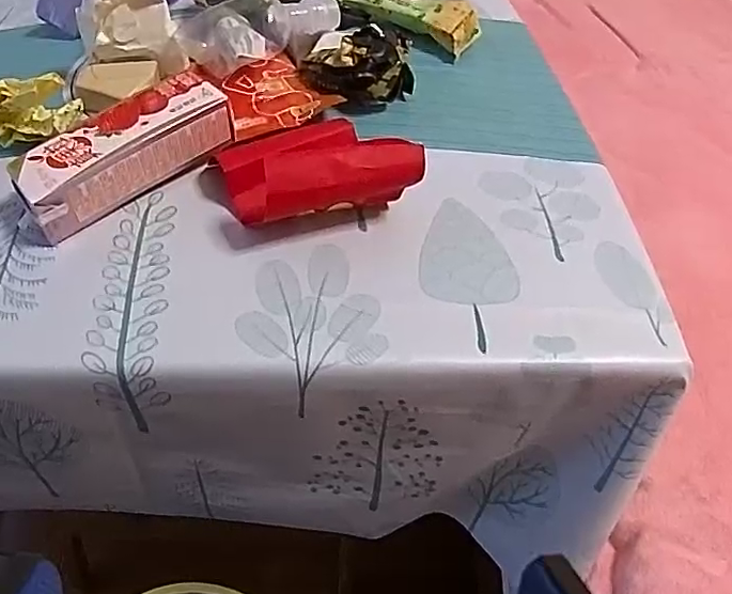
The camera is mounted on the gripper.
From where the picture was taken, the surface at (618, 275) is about 0.40 m away.
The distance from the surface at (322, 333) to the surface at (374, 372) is 0.03 m.
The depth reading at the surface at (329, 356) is 0.33 m.
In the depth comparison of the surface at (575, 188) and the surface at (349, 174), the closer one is the surface at (349, 174).
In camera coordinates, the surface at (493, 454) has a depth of 0.41 m.
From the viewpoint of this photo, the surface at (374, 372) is 0.34 m away.
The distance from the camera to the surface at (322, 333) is 0.34 m.
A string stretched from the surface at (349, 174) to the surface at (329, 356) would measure 0.10 m.
